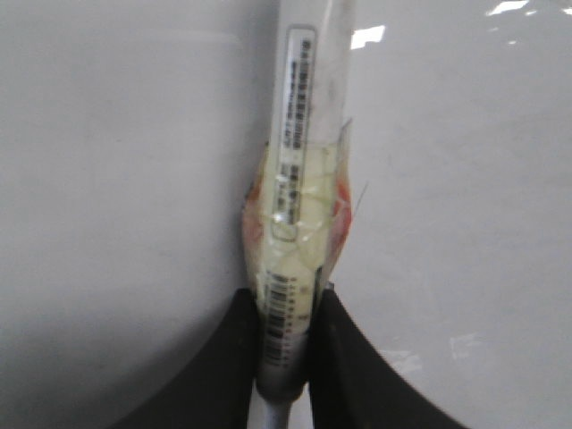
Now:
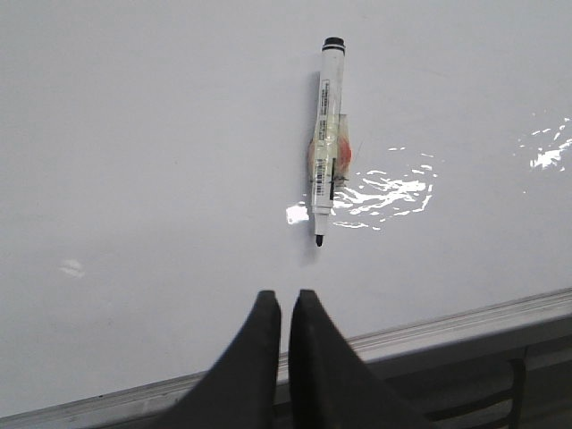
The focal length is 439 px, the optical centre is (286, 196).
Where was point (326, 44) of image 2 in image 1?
out of view
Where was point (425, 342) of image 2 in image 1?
out of view
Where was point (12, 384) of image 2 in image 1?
out of view
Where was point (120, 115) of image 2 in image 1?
out of view
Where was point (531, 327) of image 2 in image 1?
out of view
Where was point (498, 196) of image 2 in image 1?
out of view
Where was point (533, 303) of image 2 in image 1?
out of view
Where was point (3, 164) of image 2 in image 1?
out of view
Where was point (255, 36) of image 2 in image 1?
out of view
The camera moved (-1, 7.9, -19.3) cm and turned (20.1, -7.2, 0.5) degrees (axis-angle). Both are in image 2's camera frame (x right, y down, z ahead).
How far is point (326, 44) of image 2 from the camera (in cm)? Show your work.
In image 1: out of view, so can't triangulate
Depth by eye ≈ 29.5 cm
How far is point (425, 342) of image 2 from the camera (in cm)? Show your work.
In image 1: out of view, so can't triangulate
Depth by eye ≈ 30.5 cm
